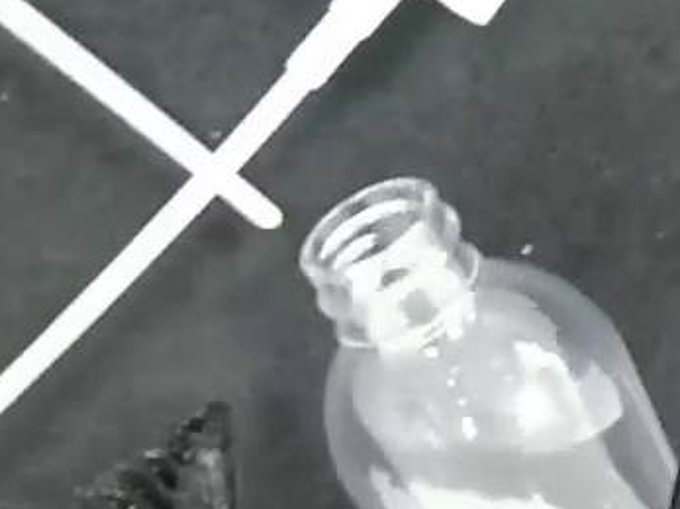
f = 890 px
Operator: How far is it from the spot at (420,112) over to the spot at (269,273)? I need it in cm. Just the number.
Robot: 3.2
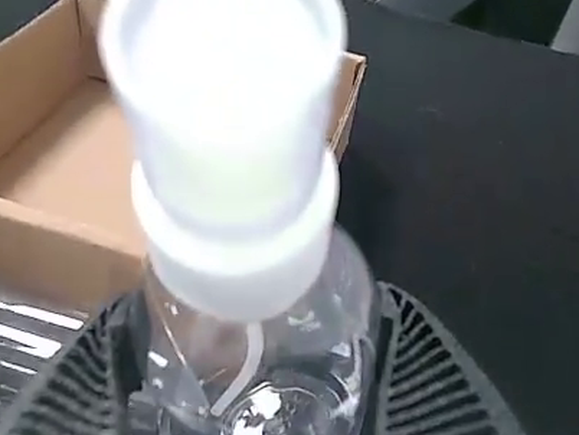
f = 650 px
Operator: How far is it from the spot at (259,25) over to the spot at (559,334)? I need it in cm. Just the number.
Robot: 22.6
